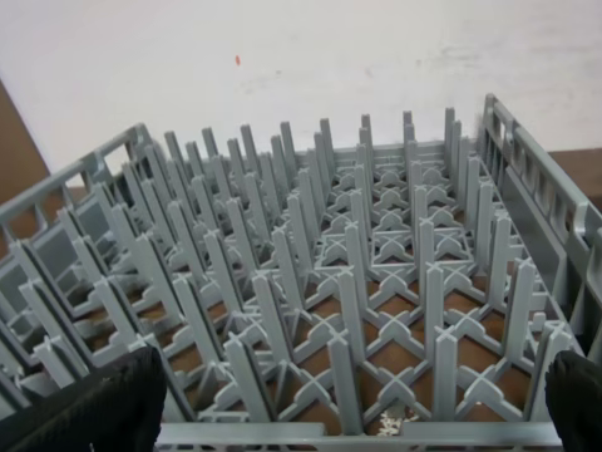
**Looking down the gripper's axis, how far ahead of the tips is the pegged grey rack located at x=307, y=337?
[a] 6.7 in
[b] 1.8 in
[c] 3.4 in**
a

**In which lateral direction, left or right, does the pegged grey rack located at x=307, y=337 sit relative to the gripper?
[a] right
[b] left**
b

